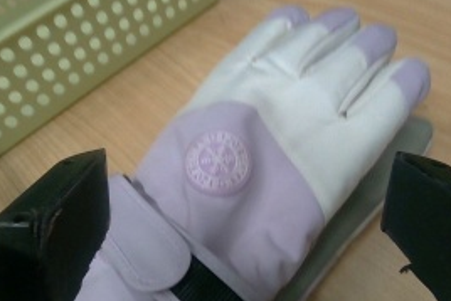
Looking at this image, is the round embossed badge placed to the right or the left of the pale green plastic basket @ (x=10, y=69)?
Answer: right
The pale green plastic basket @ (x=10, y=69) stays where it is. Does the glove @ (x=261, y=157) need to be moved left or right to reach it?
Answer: left
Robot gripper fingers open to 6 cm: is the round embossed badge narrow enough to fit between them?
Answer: Yes.
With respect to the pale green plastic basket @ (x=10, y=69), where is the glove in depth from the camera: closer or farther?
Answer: closer
